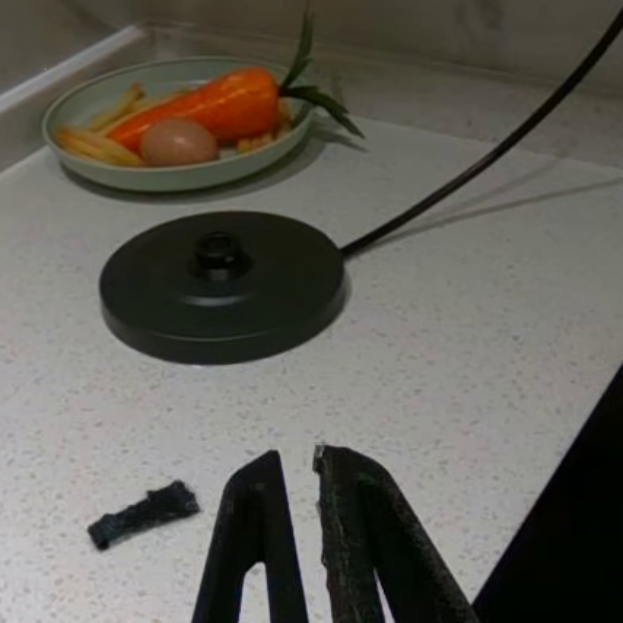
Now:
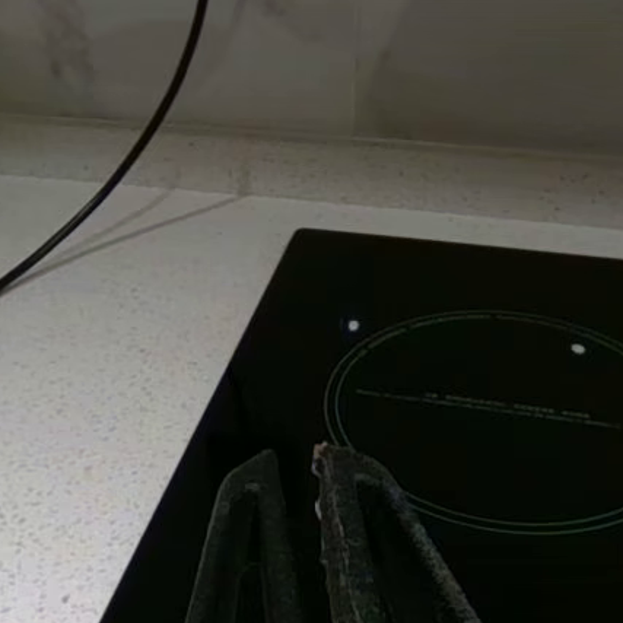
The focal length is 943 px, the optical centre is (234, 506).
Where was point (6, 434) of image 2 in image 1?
[356, 407]
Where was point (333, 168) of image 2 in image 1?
out of view
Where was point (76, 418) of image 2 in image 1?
[434, 403]
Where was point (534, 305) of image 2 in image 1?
out of view
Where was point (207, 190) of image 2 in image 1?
[605, 163]
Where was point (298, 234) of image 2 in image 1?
out of view
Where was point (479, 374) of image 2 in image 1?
out of view
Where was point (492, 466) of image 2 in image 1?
out of view
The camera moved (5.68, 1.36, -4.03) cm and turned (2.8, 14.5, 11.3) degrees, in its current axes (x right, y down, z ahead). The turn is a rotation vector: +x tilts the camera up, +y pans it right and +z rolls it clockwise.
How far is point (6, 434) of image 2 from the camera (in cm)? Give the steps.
In image 1: (356, 407)
Lens distortion: small
Without the rotation = (356, 407) rotated by (-2.8, -14.5, -11.3) degrees = (100, 455)
Parallax in x = 100 - 6 = 94 px
Pixels from centre = 100 - 234 = -134 px
Depth = (focal length * move right - pixels from centre * move ahead) / parallax = (943 * 5.68 - (-134) * (-4.03)) / 94 = (5356.24 - 540.02) / 94 = 4816.22 / 94 = 51.2 cm
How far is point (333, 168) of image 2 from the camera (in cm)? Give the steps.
In image 1: out of view, so can't triangulate
Estimated depth: about 68.0 cm
